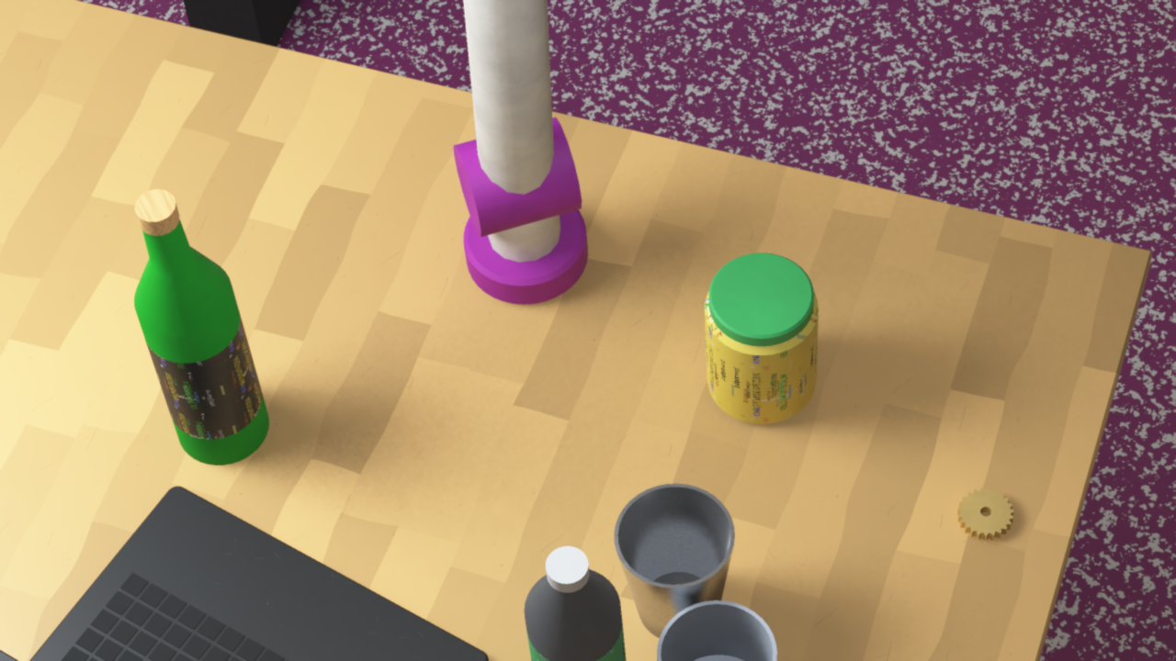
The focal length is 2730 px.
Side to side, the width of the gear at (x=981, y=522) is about 0.04 m.
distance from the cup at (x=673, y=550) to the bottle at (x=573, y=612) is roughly 0.21 m
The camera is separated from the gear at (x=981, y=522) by 2.14 m.
